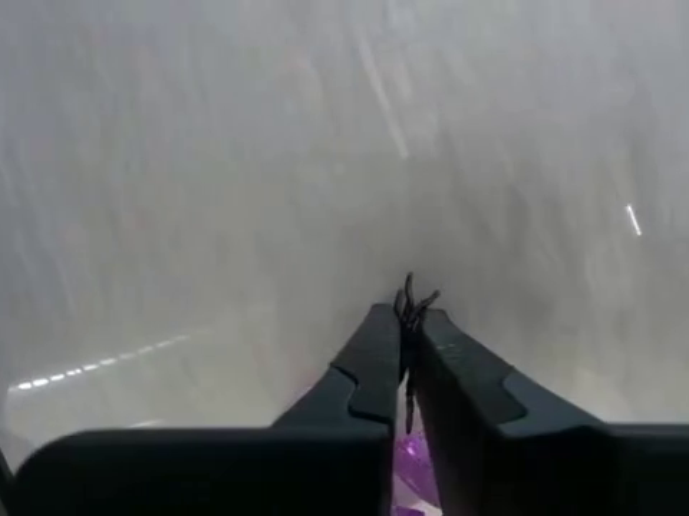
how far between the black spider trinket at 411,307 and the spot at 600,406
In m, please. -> 0.045 m.
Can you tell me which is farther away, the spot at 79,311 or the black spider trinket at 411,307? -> The spot at 79,311.
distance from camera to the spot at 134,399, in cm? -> 12.7 cm.
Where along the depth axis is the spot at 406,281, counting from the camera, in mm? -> 102 mm.
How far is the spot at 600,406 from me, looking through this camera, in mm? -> 95 mm.
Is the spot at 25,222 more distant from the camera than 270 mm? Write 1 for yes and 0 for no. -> 0
